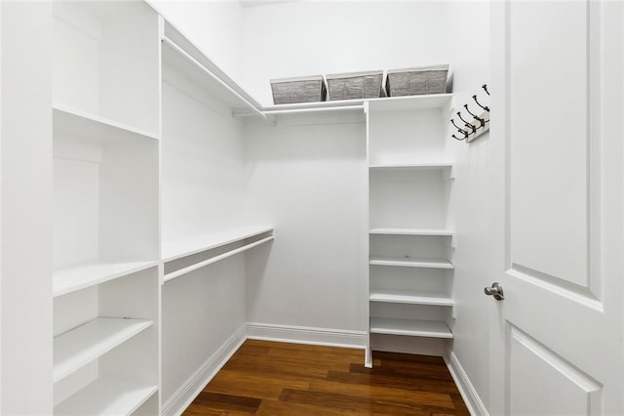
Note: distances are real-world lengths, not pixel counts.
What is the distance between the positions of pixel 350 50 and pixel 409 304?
2.18 m

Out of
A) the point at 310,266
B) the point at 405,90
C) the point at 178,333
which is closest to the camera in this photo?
the point at 178,333

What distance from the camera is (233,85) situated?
1.94 meters

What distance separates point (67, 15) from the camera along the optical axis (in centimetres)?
108

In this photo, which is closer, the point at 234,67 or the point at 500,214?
the point at 500,214

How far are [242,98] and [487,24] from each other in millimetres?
1459

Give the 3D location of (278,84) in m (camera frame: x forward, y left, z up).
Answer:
(2.37, 0.27, 0.97)

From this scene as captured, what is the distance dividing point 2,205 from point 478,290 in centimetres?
194

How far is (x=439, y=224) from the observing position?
7.95 ft

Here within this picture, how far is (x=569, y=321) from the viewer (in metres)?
0.74

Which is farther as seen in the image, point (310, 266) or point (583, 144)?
point (310, 266)

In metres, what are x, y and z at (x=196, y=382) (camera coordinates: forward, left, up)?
(1.92, 0.74, -1.11)

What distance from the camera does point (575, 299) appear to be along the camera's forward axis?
2.38 ft

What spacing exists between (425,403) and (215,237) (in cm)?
166

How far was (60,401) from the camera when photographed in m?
1.06

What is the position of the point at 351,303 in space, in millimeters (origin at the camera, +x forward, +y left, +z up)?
(2541, -334, -804)

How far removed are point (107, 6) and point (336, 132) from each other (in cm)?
173

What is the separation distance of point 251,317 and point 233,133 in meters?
1.62

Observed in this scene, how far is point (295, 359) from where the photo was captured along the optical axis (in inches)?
91.0

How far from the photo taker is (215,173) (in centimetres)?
222

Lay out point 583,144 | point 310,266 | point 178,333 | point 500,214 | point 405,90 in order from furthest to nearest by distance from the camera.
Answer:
1. point 310,266
2. point 405,90
3. point 178,333
4. point 500,214
5. point 583,144

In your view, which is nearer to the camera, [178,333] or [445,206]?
[178,333]

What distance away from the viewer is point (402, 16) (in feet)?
8.04
